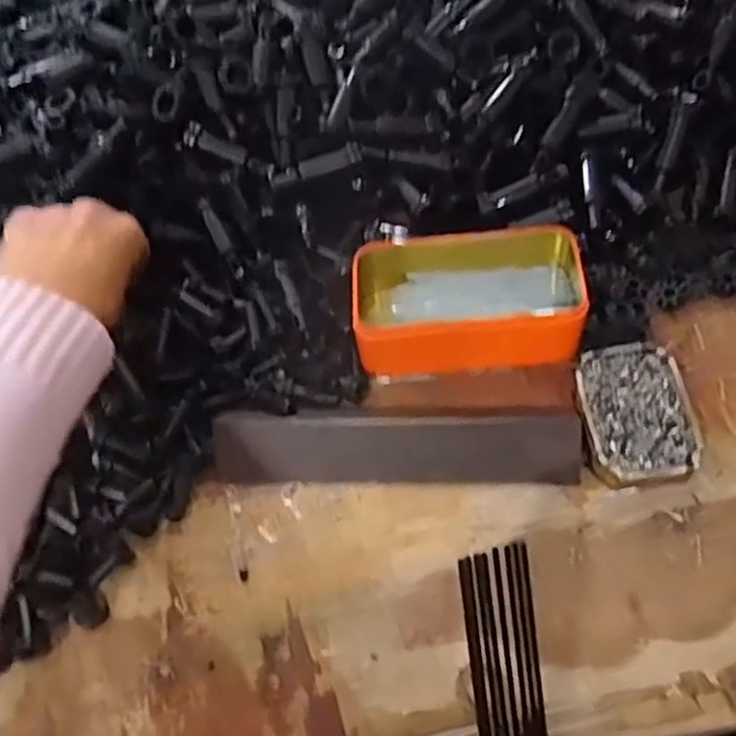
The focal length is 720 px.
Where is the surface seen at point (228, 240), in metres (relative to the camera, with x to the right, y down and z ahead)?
(-0.096, -0.088, 0.517)

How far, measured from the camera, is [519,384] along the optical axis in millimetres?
461

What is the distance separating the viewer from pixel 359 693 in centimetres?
36.4

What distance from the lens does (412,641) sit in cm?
37.5

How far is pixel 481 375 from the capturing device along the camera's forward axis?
18.46 inches

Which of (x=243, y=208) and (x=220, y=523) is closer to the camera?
(x=220, y=523)

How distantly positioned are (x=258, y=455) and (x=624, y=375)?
0.228m

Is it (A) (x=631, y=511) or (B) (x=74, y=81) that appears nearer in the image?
(A) (x=631, y=511)

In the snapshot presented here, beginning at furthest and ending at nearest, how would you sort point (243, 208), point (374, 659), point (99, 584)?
point (243, 208) > point (99, 584) > point (374, 659)

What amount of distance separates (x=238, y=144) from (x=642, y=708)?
0.448 metres

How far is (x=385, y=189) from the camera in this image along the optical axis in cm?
52.9

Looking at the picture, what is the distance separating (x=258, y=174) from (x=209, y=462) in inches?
8.48

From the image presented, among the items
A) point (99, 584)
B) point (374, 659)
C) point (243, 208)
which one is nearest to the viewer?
point (374, 659)

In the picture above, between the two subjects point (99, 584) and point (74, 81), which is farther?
point (74, 81)

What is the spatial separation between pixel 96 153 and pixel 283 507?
0.273 m

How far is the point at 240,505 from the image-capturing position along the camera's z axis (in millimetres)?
433

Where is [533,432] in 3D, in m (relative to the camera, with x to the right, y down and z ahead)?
(0.100, 0.040, 0.426)

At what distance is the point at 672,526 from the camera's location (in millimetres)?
395

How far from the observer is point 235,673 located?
37.7 cm

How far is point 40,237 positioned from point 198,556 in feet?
0.652

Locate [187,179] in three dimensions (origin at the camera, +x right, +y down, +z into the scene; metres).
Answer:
(-0.125, -0.131, 0.521)

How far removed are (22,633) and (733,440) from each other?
41.9cm

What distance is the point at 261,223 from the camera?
1.716 ft
